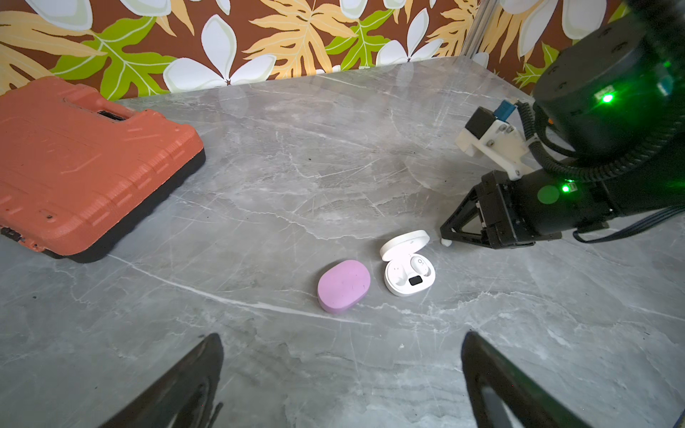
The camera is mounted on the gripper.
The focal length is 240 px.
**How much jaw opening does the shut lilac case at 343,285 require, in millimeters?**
approximately 42 mm

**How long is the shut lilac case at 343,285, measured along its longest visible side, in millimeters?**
approximately 60 mm

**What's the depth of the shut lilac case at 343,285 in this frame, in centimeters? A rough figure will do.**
approximately 25 cm

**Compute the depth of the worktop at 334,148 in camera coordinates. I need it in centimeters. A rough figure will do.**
approximately 42 cm

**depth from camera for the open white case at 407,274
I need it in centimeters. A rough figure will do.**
approximately 27 cm

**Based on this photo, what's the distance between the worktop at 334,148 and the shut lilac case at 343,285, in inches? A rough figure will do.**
approximately 10 in

